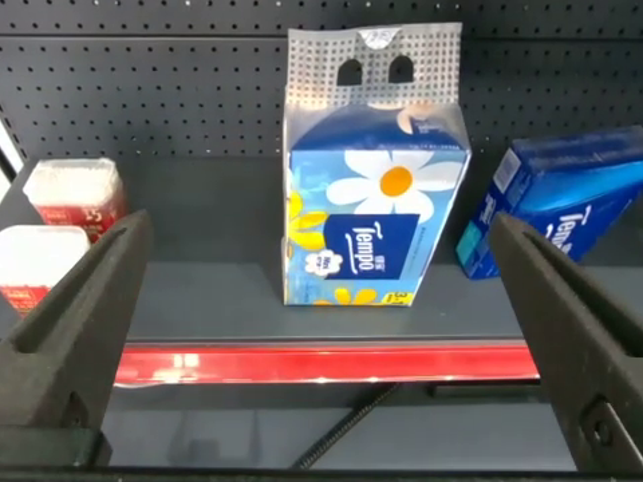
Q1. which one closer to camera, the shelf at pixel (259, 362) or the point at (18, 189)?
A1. The shelf at pixel (259, 362)

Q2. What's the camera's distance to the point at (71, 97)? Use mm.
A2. 534 mm

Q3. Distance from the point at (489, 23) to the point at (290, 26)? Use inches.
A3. 9 in

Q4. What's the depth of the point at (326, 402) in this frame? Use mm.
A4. 800 mm

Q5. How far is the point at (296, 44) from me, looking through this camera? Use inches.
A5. 12 in

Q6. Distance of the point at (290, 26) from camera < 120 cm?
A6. Yes

